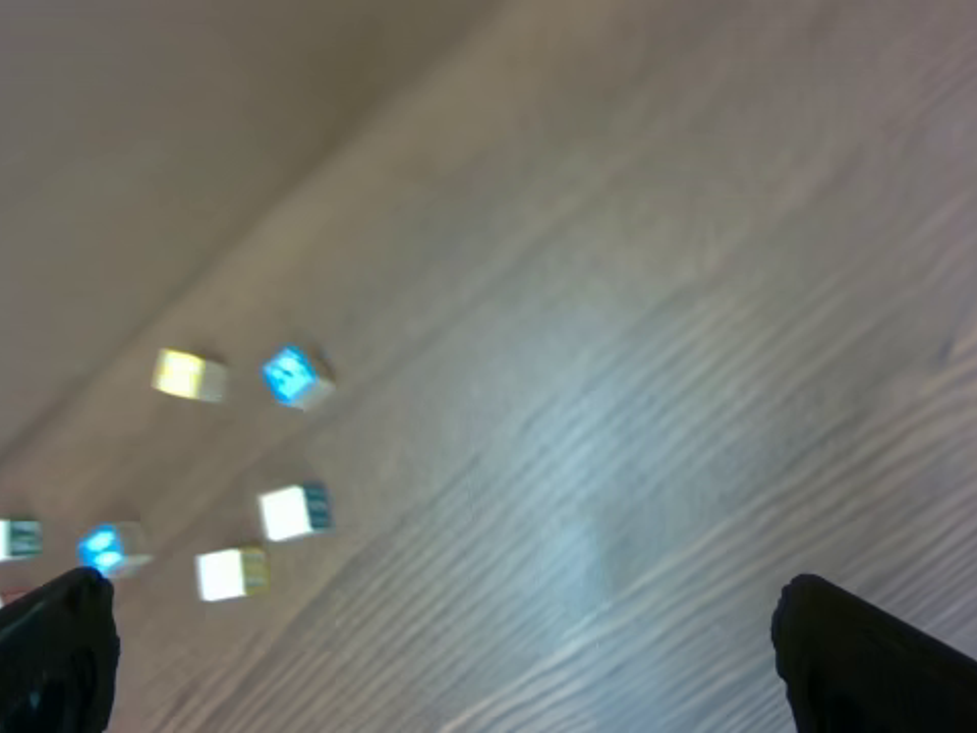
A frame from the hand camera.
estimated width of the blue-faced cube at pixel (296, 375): 1.5 inches
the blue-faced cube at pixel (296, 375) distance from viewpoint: 17.9 inches
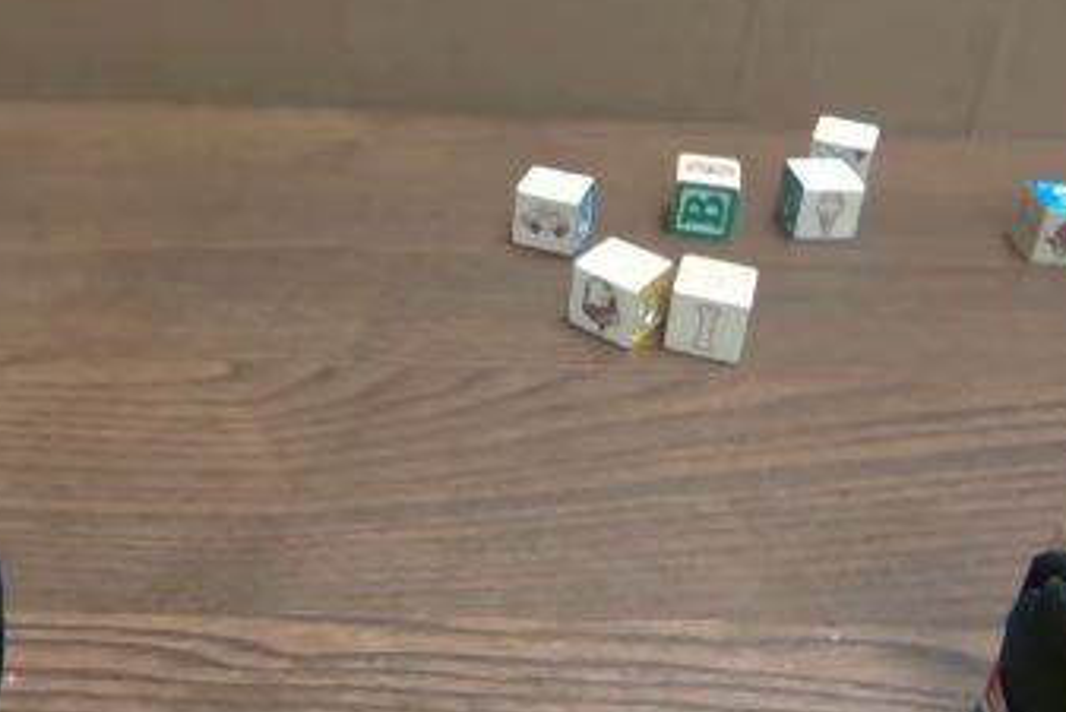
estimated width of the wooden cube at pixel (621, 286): 1.5 inches
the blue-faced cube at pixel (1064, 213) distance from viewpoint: 18.5 inches
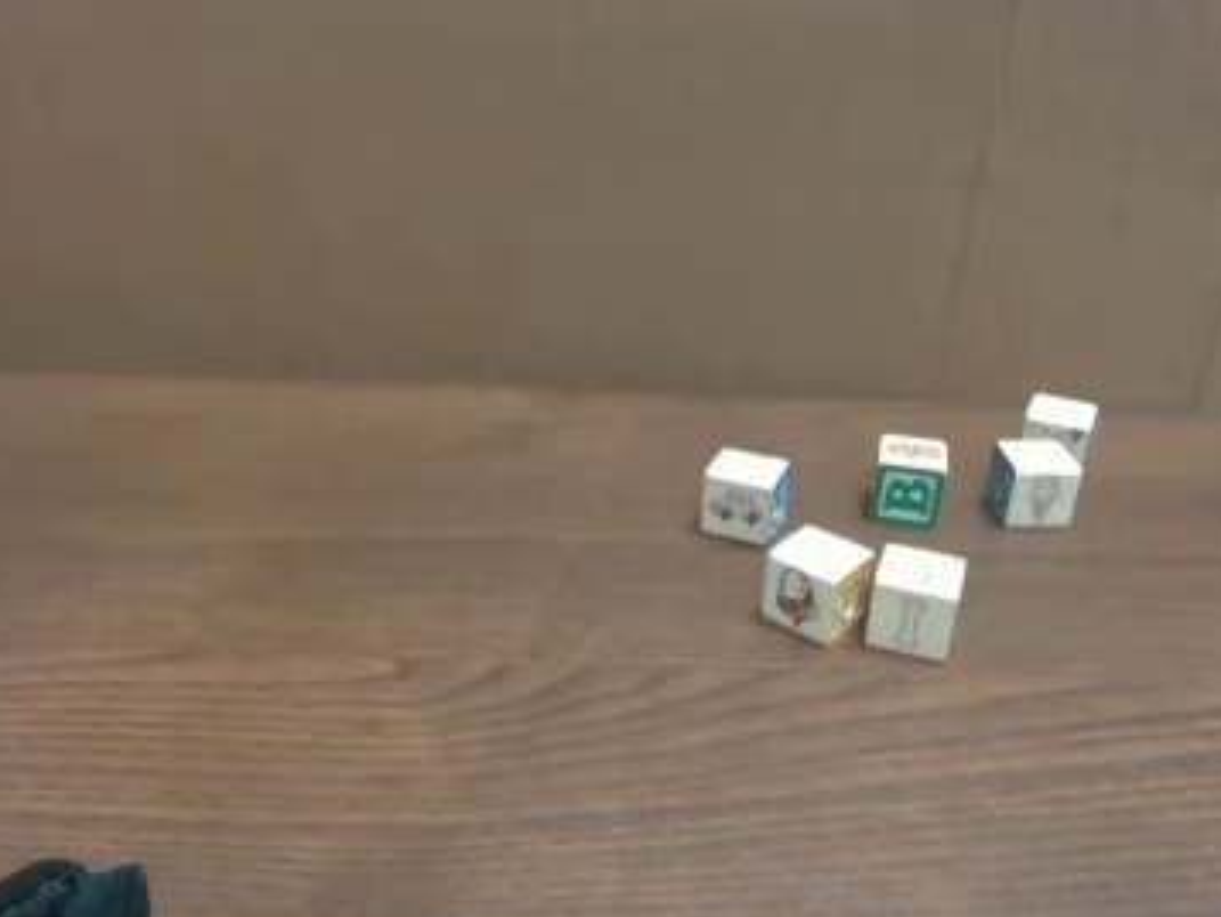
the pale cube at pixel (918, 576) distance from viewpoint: 15.9 inches
